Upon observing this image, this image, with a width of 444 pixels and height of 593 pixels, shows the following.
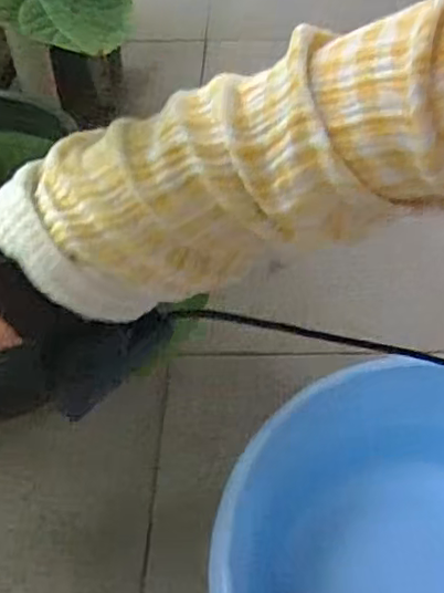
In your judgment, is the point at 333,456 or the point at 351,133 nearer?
the point at 351,133

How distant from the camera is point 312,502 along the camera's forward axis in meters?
0.57

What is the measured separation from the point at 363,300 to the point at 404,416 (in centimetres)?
19.7

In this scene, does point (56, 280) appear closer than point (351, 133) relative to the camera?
No

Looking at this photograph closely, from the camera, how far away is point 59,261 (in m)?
0.29

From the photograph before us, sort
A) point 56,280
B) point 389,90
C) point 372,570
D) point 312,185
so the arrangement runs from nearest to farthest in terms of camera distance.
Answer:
point 389,90, point 312,185, point 56,280, point 372,570

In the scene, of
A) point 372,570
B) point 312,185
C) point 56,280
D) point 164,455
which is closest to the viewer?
point 312,185

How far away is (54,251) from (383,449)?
1.230 ft

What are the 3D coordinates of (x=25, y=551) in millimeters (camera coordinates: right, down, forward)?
(-170, 222, 629)

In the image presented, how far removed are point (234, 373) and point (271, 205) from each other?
437 mm

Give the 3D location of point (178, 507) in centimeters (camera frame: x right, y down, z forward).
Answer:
(-3.9, 19.4, 65.3)

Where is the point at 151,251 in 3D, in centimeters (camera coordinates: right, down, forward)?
(-3.0, -1.9, 29.9)

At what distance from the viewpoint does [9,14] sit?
27.8 cm

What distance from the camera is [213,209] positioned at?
0.29 metres

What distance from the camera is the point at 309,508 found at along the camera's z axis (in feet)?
1.86

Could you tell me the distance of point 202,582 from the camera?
1.993 ft

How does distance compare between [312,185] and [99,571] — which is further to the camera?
[99,571]

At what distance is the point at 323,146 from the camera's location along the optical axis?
25.7 cm

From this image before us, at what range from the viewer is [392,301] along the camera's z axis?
2.432 feet

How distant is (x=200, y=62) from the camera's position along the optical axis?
1331 mm

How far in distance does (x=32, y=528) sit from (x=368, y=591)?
29.9cm

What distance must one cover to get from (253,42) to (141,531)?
3.307 feet

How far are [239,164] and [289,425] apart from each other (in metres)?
0.33
